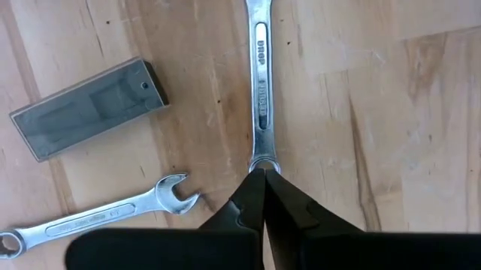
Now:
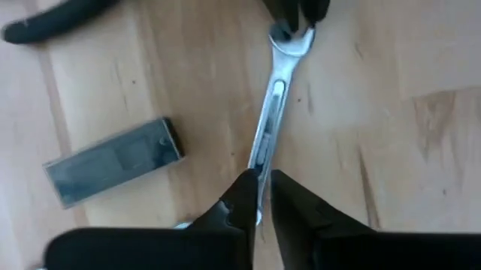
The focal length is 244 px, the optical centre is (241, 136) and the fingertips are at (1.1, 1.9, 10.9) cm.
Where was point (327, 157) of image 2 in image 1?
[318, 105]
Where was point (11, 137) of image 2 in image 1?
out of view
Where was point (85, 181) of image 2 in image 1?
[59, 131]
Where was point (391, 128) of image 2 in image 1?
[382, 74]
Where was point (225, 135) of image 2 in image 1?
[210, 81]
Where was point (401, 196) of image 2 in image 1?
[389, 143]
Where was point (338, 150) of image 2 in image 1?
[328, 97]
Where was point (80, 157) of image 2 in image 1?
[51, 104]
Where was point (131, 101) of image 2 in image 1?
[105, 43]
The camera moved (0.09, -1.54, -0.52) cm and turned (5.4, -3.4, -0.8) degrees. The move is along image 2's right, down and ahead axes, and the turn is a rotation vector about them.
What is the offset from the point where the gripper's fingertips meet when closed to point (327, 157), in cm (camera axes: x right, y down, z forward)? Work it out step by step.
Match in image 1: (318, 105)
Lens distortion: small
With the camera's turn undone = (318, 105) rotated by (-5.4, 3.4, 0.8) degrees = (334, 129)
Disparity in y = 129 − 157 = -28 px
Pixels from centre = 129 − 136 = -7 px
Depth = (focal length × move down − pixels from centre × move ahead) / disparity = (244 × (-1.54) − (-7) × (-0.52)) / (-28) = (-375.76 − 3.64) / (-28) = -379.4 / (-28) = 13.5 cm
Right of the camera = (x − centre x) × depth / focal length = (327 − 241) × 13.5 / 244 = 4.8 cm
Down from the camera = (y − centre y) × depth / focal length = (157 − 136) × 13.5 / 244 = 1.2 cm
From the fingertips = (right, down, depth) − fingertips = (4.8, 1.2, 13.5) − (1.1, 1.9, 10.9) = (3.7, -0.7, 2.6) cm
Between the fingers? no
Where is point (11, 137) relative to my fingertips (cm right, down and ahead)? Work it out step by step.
Match in image 1: out of view, so can't triangulate
Estimated depth ≈ 13.2 cm
Right of the camera ≈ -12.6 cm
Down from the camera ≈ 0.1 cm
From the fingertips = (right, down, depth) − fingertips = (-12.6, 0.1, 13.2) − (1.1, 1.9, 10.9) = (-13.7, -1.8, 2.3) cm
Between the fingers? no
